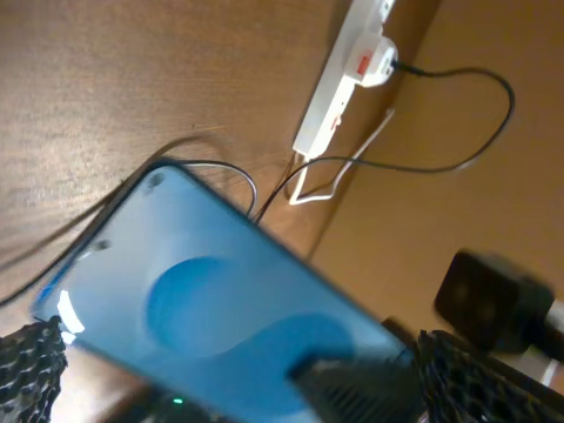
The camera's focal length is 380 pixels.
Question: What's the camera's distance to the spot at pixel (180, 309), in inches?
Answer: 5.5 inches

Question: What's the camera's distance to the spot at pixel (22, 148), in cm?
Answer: 17.6 centimetres

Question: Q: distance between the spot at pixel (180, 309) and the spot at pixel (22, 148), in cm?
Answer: 11.8 centimetres

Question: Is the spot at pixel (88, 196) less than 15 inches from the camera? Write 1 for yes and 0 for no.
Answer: 1

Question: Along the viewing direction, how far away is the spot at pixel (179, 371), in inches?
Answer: 5.9 inches

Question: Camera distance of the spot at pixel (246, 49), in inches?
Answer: 11.5 inches

